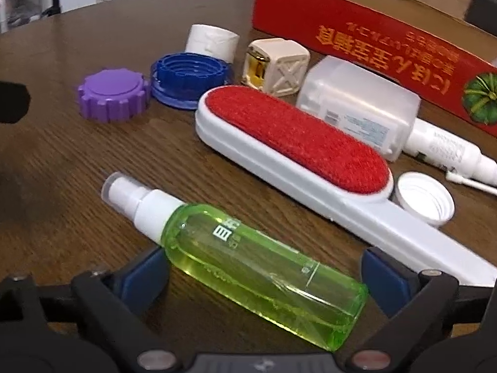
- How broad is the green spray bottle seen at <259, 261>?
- Approximately 3.0 centimeters
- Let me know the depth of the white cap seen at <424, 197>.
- Approximately 20.9 centimeters
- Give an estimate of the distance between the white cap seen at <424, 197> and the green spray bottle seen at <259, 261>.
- Approximately 12.3 centimeters
